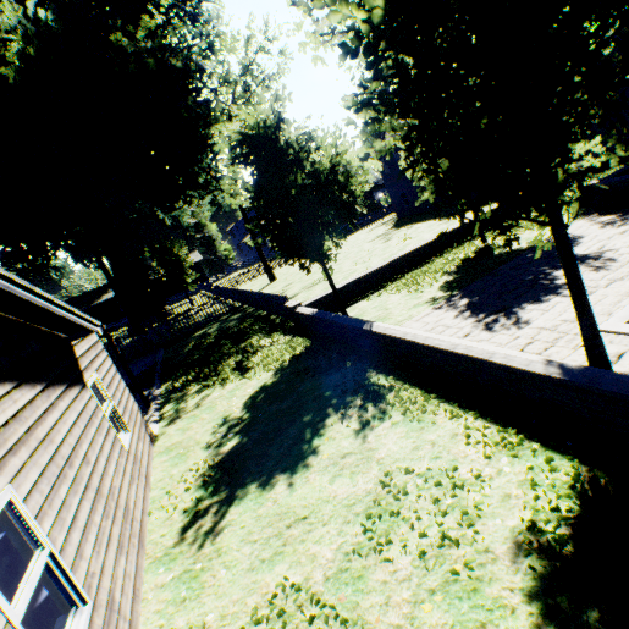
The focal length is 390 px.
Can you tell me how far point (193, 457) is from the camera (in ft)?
29.5

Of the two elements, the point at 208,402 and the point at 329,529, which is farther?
the point at 208,402

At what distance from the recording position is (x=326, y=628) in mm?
4096

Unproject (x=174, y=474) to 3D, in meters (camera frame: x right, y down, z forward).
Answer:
(-2.94, 3.35, 8.63)

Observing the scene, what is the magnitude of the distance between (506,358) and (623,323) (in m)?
2.74

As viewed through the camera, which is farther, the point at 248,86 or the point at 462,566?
the point at 248,86

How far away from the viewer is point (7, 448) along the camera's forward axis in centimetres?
437

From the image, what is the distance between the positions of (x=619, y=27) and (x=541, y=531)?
5.16m

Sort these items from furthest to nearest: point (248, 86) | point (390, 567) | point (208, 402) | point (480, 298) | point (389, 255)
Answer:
point (248, 86), point (389, 255), point (208, 402), point (480, 298), point (390, 567)

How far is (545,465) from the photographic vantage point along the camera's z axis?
183 inches

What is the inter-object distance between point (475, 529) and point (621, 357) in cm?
373

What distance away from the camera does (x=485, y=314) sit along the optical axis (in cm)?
933

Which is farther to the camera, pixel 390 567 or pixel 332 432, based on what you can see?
pixel 332 432

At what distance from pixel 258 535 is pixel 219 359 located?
10859 millimetres

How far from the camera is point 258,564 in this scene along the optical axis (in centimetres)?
527

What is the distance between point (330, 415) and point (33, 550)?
498cm

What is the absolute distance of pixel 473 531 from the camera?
4296mm

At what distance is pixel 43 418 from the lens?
5.46 m

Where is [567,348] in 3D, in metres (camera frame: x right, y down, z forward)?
(4.41, 0.58, 6.60)

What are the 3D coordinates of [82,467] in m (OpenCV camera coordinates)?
(-3.28, 2.15, 5.87)

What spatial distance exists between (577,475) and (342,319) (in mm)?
7337

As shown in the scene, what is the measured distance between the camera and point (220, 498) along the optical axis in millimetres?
7035

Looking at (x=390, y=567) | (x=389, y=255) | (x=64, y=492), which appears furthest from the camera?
(x=389, y=255)
